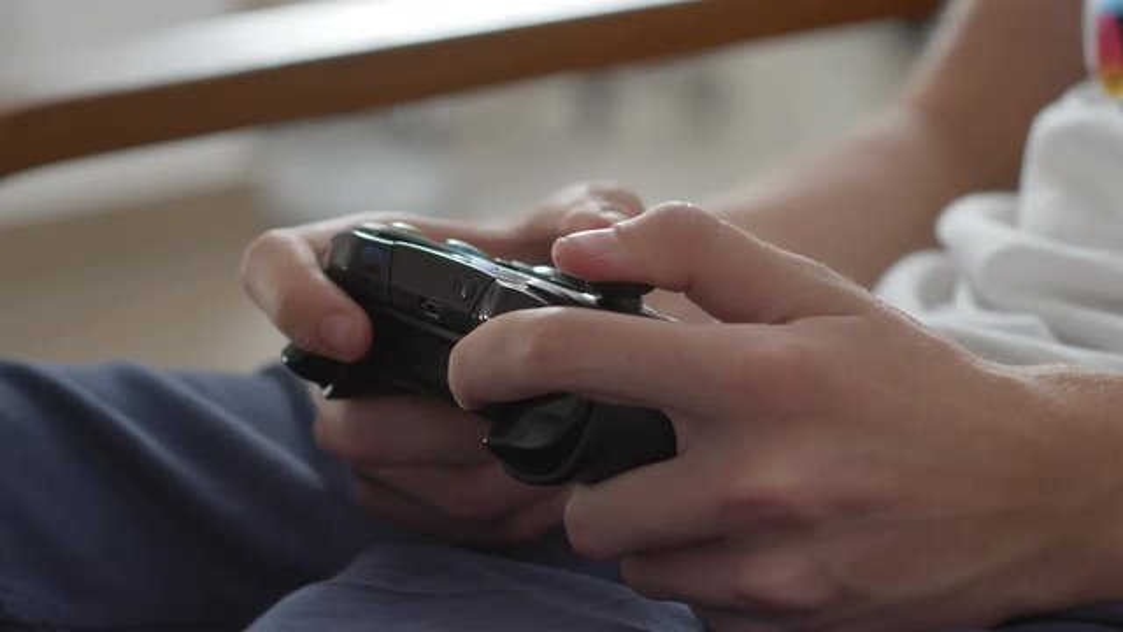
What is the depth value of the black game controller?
About 0.772 m.
